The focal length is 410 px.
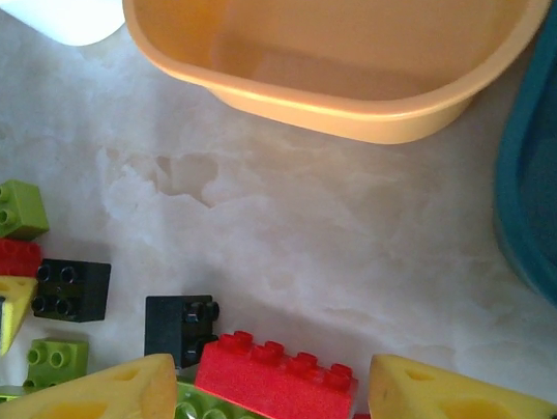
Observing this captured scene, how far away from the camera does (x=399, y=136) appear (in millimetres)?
175

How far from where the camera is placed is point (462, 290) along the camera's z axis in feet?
0.578

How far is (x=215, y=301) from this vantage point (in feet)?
0.678

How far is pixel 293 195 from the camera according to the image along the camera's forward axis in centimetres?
20.6

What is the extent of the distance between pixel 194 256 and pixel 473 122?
0.496 ft

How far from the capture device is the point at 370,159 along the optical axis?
7.82 inches

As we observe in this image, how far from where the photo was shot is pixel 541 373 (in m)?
0.162

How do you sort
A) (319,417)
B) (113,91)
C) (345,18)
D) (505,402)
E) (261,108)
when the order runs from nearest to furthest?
1. (505,402)
2. (319,417)
3. (261,108)
4. (345,18)
5. (113,91)

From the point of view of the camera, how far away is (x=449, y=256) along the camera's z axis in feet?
0.592

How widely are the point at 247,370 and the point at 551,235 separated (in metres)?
0.136

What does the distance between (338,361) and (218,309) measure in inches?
2.51

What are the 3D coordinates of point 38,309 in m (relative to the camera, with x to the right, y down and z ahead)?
(-0.126, 0.052, 0.208)

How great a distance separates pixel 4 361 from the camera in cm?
23.6

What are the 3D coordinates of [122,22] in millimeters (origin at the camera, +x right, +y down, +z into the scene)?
(-96, -116, 251)

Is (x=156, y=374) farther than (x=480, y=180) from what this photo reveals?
No

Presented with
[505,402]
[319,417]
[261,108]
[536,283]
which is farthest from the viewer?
[261,108]

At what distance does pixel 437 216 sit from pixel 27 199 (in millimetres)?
231

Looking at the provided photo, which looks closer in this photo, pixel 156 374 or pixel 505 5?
pixel 156 374

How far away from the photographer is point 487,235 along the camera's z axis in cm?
17.8

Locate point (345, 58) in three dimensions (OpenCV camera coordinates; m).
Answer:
(0.034, -0.076, 0.208)

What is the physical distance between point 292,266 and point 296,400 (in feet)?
0.208

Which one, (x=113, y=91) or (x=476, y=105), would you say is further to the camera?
(x=113, y=91)

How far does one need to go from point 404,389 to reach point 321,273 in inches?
4.84
